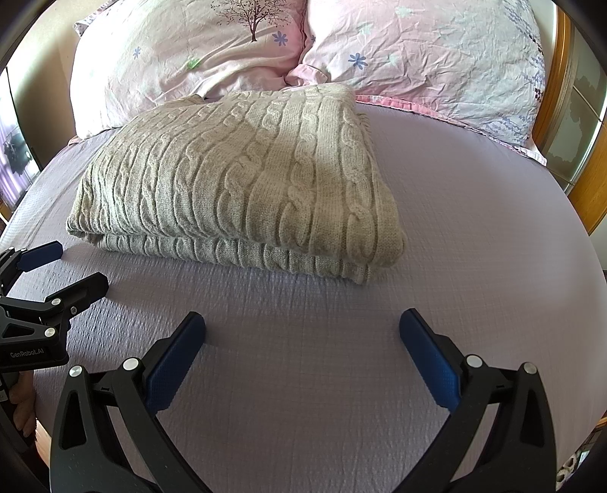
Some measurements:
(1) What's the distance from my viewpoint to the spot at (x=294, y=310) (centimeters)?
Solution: The camera is 12.6 cm from the spot at (x=294, y=310).
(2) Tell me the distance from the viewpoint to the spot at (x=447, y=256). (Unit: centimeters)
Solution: 14.6 cm, roughly.
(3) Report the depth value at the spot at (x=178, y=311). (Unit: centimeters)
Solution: The spot at (x=178, y=311) sits about 12.1 cm away.
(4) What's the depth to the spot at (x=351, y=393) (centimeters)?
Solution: It's roughly 10.1 cm from the lens.
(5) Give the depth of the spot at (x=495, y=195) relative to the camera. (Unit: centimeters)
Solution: I'd say 18.5 cm.
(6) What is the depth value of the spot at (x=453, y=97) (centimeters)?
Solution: The camera is 22.2 cm from the spot at (x=453, y=97).
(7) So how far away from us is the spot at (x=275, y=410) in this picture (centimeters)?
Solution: Approximately 9.6 cm.
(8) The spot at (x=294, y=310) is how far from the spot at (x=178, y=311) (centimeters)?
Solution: About 6.9 cm apart.
